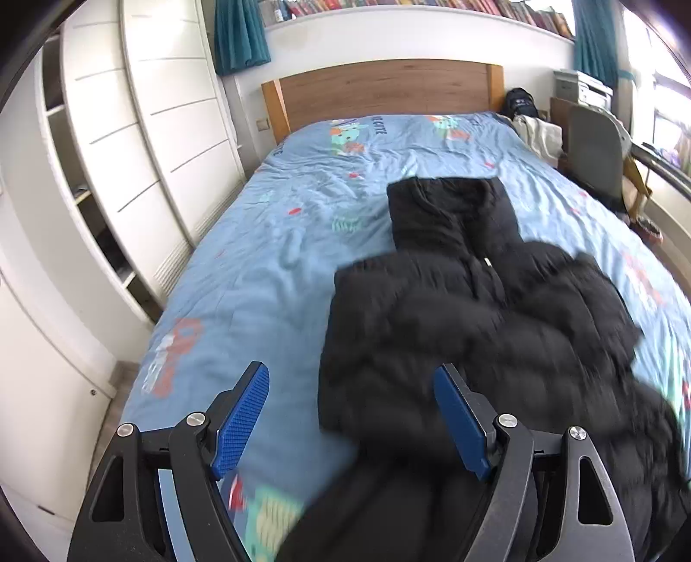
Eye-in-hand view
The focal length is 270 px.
Input: Camera-to-pixel (321, 266) range? Give it in inches. Format: JSON
Output: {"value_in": 20.9}
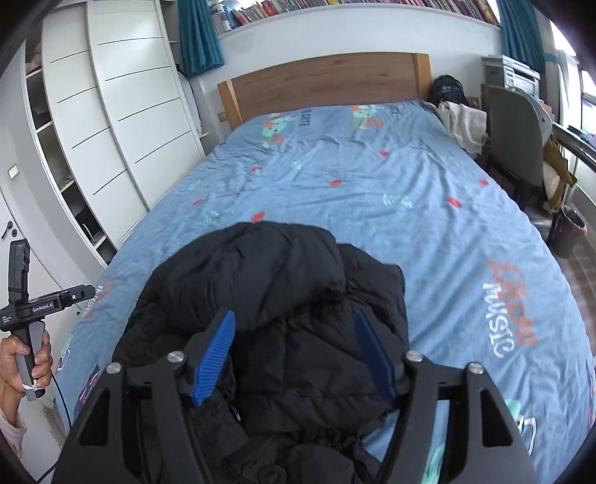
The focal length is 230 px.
Input: Camera-to-pixel (460, 168) range? Give it in inches. Format: JSON
Output: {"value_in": 24.5}
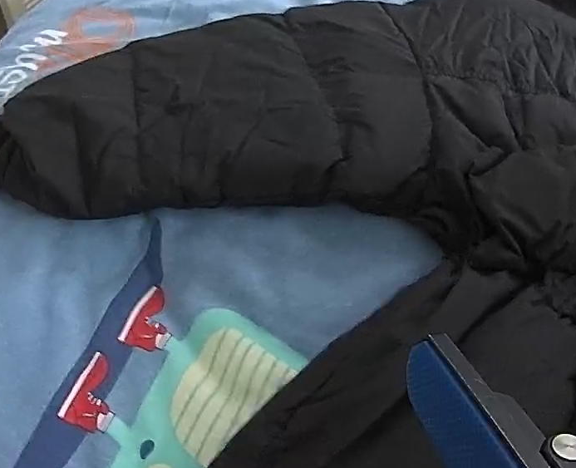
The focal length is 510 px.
Input: Camera-to-pixel (91, 457) range? Give it in inches. Format: JSON
Output: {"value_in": 9.7}
